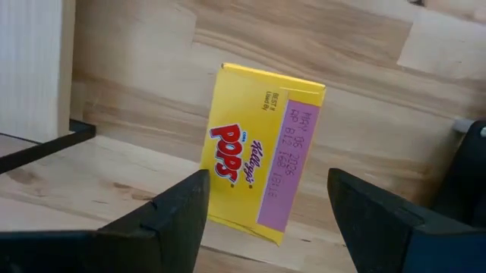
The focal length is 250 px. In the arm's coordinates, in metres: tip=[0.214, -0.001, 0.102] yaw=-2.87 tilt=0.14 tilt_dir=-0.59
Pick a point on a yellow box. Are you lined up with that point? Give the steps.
Yellow box: pixel (266, 107)
Going straight down, the gripper lands at: (271, 178)
Offset right in the picture ≈ -0.003 m
Offset up in the picture ≈ 0.032 m
Picture right, in the arm's axes = (cos(yaw), sin(yaw)) = (cos(-2.87), sin(-2.87)) = (-0.963, -0.268)
Picture up, in the arm's axes = (-sin(yaw), cos(yaw)) = (0.268, -0.963)
Move = offset right × picture right + offset up × picture up = -0.003 × (-0.963, -0.268) + 0.032 × (0.268, -0.963) = (0.011, -0.030) m
Goal = tip + move = (0.214, -0.001) + (0.011, -0.030) = (0.225, -0.031) m
Distance to move = √(0.011² + (-0.030)²) = 0.032 m
Lined up (within 0.02 m)? 0.032 ≥ 0.02, so no
